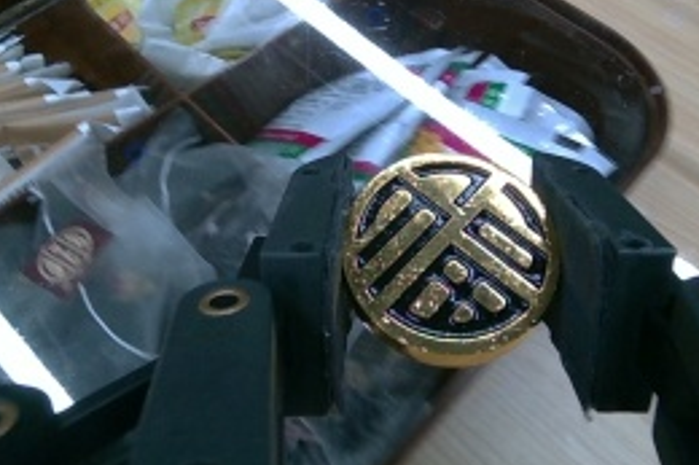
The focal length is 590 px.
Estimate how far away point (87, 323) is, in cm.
14.3
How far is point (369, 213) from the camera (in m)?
0.093
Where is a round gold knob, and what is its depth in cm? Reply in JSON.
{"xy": [450, 256], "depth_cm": 8.8}
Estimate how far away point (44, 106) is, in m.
0.187
